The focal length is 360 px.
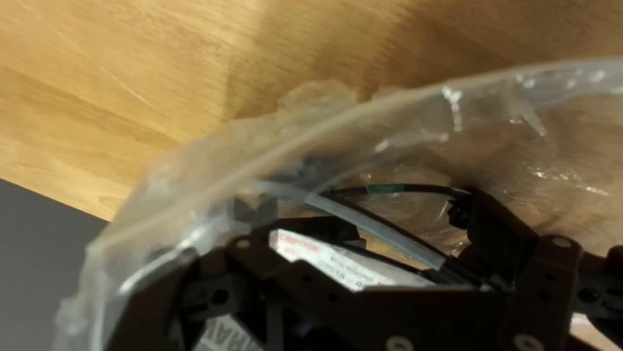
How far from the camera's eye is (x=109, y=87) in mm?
194

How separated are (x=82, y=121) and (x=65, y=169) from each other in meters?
0.072

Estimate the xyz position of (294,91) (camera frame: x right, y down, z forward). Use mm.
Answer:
(-8, -39, 163)

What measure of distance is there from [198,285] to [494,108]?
0.420 ft

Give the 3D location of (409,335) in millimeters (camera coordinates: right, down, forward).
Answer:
(19, 31, 70)

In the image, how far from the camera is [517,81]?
132mm

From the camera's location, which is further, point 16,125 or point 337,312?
point 16,125

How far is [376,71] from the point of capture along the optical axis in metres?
0.146

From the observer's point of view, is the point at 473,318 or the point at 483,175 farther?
the point at 483,175

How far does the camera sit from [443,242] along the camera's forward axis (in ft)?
0.671

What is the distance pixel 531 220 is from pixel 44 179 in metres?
0.348

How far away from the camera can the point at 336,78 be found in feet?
0.500

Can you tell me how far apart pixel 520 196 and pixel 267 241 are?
0.408ft

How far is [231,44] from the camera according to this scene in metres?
0.154

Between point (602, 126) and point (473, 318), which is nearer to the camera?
point (473, 318)

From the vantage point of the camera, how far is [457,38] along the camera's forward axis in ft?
0.420

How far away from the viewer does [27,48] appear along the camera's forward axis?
190 mm
